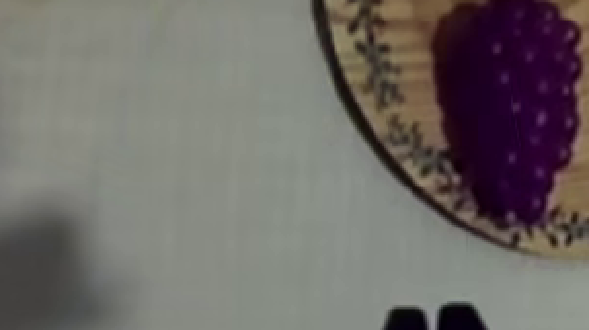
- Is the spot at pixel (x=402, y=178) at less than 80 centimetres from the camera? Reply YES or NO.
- YES.
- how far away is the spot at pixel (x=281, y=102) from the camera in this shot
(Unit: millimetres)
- About 402 millimetres.
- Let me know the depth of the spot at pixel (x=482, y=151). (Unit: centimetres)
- About 38.1 centimetres.
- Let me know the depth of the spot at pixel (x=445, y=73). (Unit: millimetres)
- About 410 millimetres.
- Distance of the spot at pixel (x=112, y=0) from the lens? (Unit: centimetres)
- About 39.2 centimetres.
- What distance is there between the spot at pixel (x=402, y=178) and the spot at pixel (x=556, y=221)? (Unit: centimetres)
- About 9.3 centimetres.
